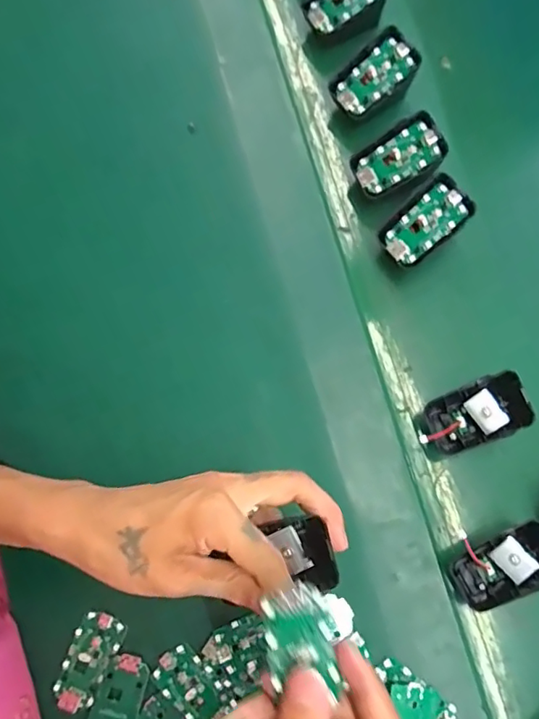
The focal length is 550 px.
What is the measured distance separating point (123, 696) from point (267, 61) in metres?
0.505

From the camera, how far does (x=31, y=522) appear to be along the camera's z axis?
0.289 m

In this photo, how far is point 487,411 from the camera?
0.385m

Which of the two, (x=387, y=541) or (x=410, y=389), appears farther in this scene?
(x=410, y=389)

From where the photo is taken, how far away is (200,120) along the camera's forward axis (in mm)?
476

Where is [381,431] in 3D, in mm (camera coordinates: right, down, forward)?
(85, 57, 402)

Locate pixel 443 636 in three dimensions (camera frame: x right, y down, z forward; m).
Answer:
(0.119, 0.191, 0.346)

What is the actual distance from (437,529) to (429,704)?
0.116 meters

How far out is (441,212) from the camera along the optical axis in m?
0.428

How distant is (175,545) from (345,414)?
0.592 ft

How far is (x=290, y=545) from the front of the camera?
303mm

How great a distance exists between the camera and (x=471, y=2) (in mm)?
717

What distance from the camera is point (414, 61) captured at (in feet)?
1.529

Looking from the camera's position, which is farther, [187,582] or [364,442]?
[364,442]

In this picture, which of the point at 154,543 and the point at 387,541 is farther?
the point at 387,541

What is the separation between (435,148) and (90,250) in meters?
0.276

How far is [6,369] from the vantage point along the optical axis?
440 millimetres

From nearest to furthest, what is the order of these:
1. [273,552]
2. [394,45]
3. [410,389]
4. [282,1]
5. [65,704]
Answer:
[273,552]
[65,704]
[410,389]
[394,45]
[282,1]

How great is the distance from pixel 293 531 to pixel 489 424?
0.566ft

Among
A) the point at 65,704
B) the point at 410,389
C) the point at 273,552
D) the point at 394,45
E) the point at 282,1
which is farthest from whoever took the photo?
the point at 282,1

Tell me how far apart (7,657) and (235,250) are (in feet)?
1.081

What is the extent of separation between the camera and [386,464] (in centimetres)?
39.0

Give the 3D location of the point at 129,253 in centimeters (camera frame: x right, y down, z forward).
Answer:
(-10.8, -7.8, 45.3)
